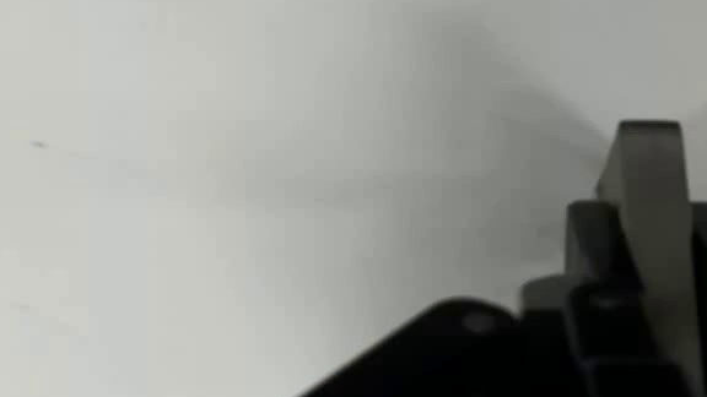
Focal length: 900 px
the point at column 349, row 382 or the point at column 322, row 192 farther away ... the point at column 322, row 192
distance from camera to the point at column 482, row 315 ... 119 mm
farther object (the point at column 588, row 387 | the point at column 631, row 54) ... the point at column 631, row 54
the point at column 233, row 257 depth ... 203 mm
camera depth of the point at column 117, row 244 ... 208 mm
